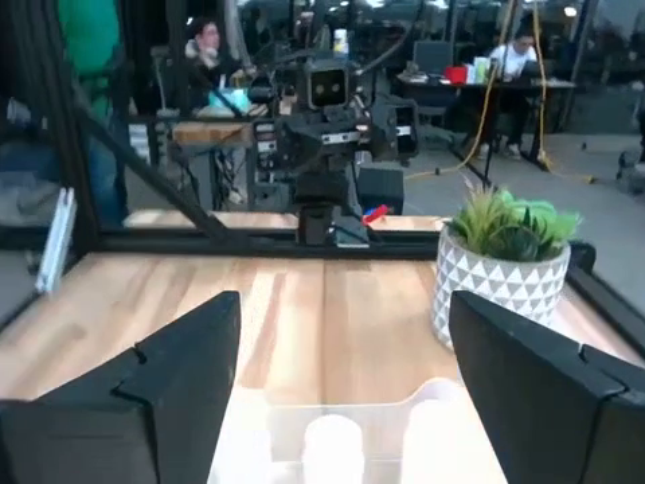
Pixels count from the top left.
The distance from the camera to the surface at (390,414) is 34.4 centimeters.
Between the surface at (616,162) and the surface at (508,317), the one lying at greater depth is the surface at (616,162).
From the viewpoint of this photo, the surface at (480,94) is 351.0 centimeters away.
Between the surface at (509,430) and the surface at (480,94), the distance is 383.3 centimeters.
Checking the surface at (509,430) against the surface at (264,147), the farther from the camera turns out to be the surface at (264,147).
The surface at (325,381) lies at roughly 44.7 centimeters from the camera.
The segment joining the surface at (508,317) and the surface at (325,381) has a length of 37.8 centimeters.
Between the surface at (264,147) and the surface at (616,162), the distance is 409.5 centimeters.
